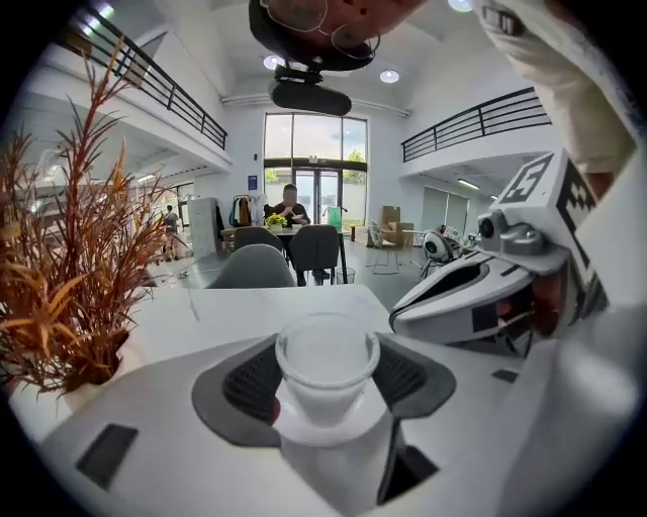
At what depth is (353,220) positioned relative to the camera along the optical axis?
16.808 feet

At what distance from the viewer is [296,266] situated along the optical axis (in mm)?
1337

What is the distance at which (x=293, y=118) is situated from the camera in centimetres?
391.4

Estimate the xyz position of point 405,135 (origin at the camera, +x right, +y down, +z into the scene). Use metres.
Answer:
(2.877, -4.370, 4.170)

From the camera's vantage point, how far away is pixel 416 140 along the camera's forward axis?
147.87 inches

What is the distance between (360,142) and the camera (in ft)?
14.431

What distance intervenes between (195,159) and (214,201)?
1603mm

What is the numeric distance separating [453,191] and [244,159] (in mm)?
8059

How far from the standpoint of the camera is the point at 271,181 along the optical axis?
4.438 m

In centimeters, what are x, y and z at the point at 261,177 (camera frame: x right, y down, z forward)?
(-196.3, -251.6, 418.9)

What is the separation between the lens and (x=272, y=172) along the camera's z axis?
4.358 metres

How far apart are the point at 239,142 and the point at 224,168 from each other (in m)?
1.022

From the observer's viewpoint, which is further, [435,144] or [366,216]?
[366,216]

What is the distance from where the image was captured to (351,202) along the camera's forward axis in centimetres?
494.8

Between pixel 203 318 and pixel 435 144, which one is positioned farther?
pixel 435 144

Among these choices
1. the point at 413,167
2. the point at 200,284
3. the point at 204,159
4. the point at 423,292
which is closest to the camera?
the point at 423,292

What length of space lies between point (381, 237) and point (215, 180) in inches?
203.15

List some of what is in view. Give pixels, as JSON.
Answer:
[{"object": "cup", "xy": [327, 363]}]
